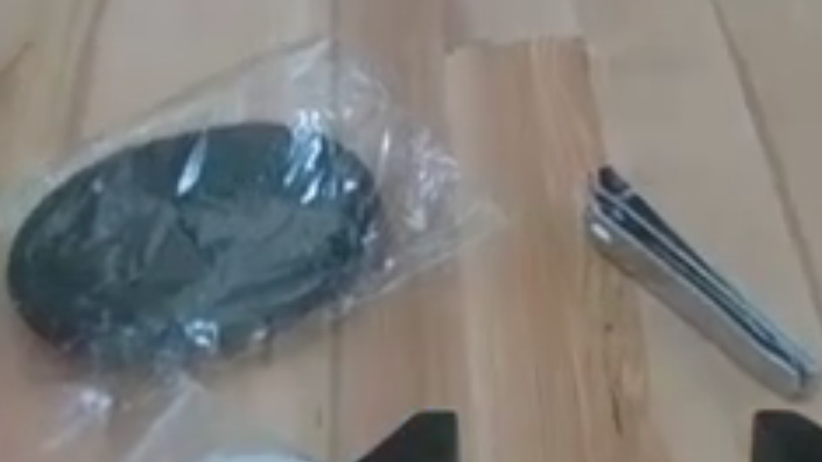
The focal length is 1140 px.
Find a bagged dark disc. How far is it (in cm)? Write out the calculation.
Pixel: (204, 236)
Opposite edges: (7, 283), (378, 209)
Size in pixels = √((378 - 7)² + (283 - 209)²) = 378 px
Actual size ≈ 9.9 cm
Depth = focal length × actual size / size in pixels = 1140 × 9.9 / 378 = 29.9 cm
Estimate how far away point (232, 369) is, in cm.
28.2
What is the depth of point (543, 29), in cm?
36.3
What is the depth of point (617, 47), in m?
0.355
